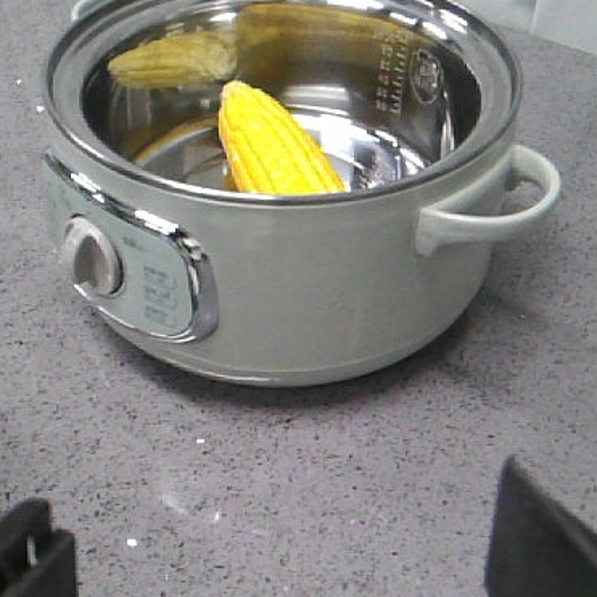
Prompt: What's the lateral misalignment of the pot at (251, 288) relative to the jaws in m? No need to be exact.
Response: left 0.01 m

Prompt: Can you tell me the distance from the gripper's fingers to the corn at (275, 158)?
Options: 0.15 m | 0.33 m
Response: 0.33 m

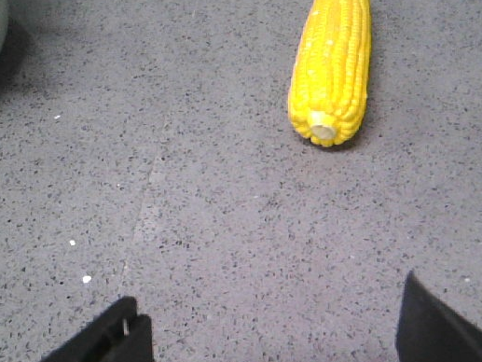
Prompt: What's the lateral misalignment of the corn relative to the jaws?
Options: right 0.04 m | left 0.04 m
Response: right 0.04 m

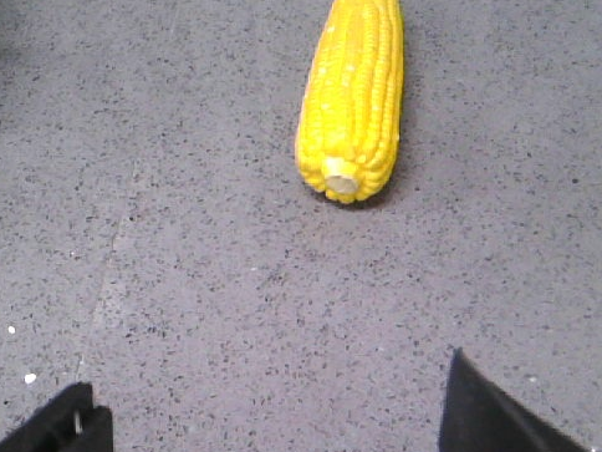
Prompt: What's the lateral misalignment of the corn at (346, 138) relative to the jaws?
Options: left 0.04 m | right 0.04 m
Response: right 0.04 m

